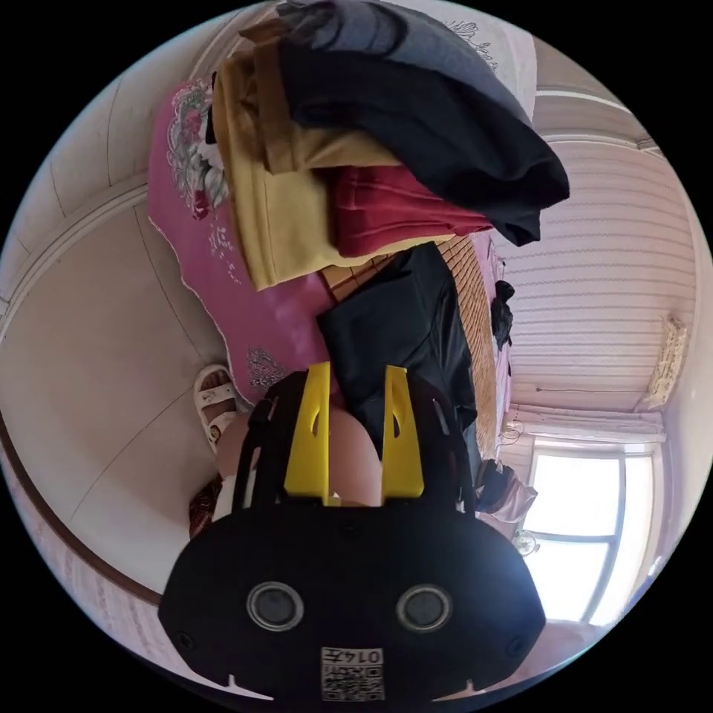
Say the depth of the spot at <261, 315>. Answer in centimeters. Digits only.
21.4
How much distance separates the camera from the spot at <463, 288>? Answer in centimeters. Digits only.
52.4
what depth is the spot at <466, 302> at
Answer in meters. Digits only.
0.535
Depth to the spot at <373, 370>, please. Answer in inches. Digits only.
9.3
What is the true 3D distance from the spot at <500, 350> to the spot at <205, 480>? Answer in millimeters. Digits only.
1600
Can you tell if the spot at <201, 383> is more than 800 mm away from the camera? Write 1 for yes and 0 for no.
0
